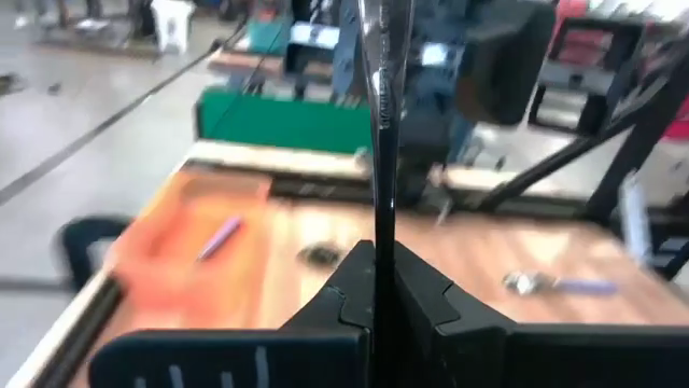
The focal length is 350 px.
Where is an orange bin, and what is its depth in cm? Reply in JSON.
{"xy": [205, 290], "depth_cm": 34.5}
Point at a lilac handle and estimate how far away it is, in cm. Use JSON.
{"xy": [589, 287], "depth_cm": 48.5}
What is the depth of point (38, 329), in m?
1.227
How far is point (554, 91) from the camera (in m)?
0.191
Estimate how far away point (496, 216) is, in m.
0.625
